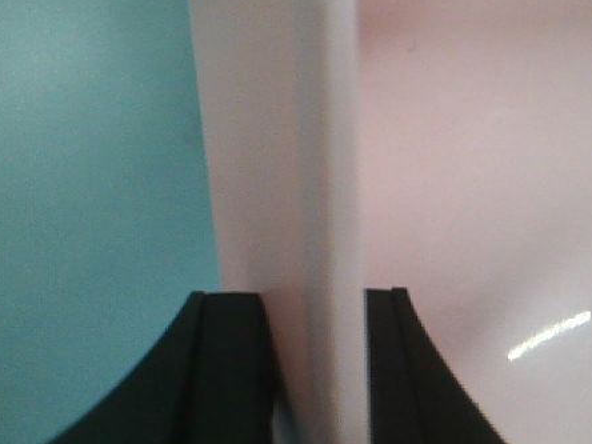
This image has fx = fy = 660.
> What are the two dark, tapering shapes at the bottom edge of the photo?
Gripper fingers
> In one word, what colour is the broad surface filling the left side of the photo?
Teal
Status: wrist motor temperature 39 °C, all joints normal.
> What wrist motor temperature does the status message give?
The wrist motor temperature is 39 °C.
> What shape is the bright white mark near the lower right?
A thin, slanted streak
> Assess if the spot near (x=288, y=119) is at a larger distance from the camera than the surface at (x=496, y=114).
no
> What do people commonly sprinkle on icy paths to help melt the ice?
Salt
> Compute the norm of the vector from the surface at (x=514, y=47) to the spot near (x=288, y=119). (Unit: centimeters) No need to be exact.
~12 centimetres
